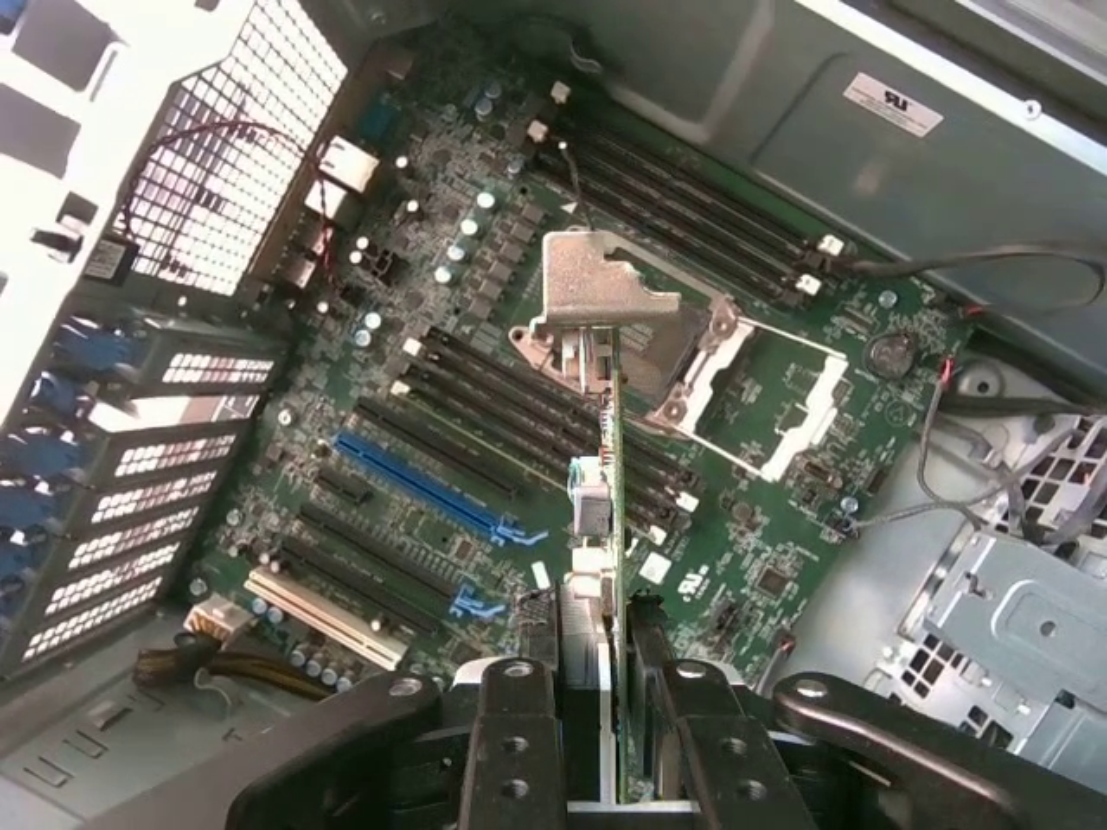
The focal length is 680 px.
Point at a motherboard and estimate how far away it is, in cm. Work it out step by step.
Pixel: (393, 510)
Opposite edges: (296, 311), (841, 557)
Span in pixels = sqrt((841 - 296)**2 + (557 - 311)**2) = 598 px
Actual span ~ 29.5 cm
Depth = focal length * actual span / span in pixels = 680 * 29.5 / 598 = 33.5 cm
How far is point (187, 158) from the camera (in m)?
0.229
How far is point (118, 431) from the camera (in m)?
0.240
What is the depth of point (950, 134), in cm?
21.4
